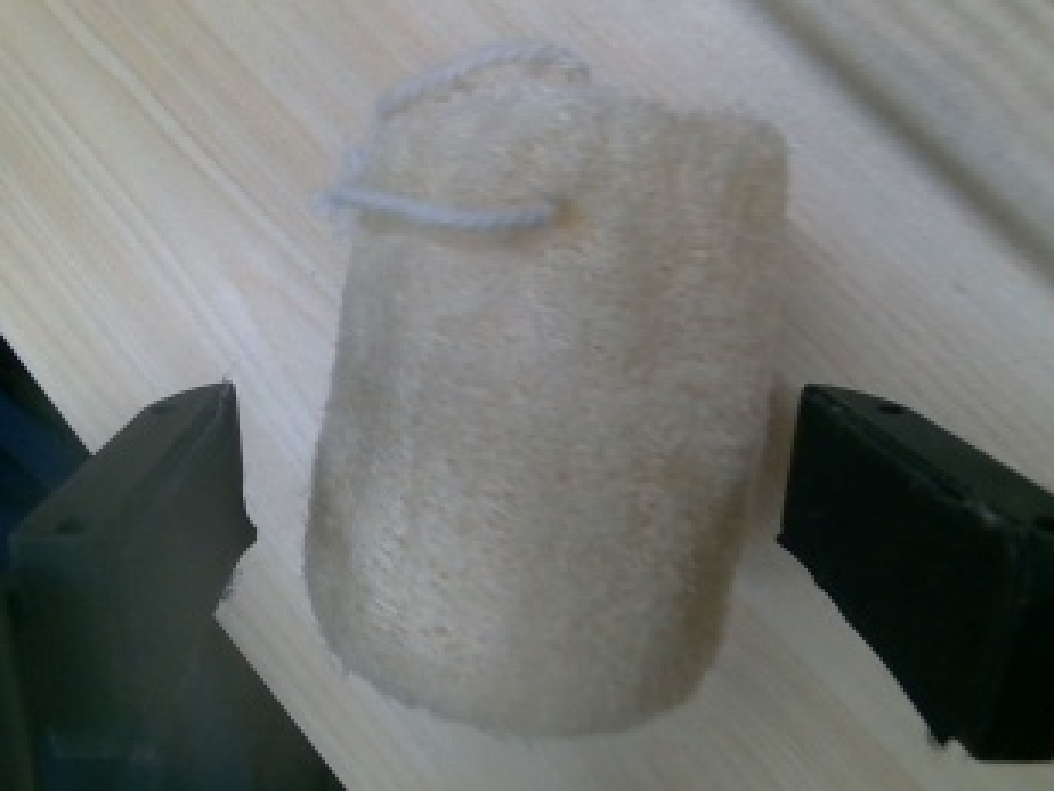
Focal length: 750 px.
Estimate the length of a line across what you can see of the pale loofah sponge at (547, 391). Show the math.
True size ≈ 5.6 cm
Opposite edges: (338, 372), (764, 411)
Size in the image = √((764 − 338)² + (411 − 372)²) = 428 px
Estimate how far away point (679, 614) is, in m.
0.09
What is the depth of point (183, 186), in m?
0.18
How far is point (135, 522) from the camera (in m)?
0.07
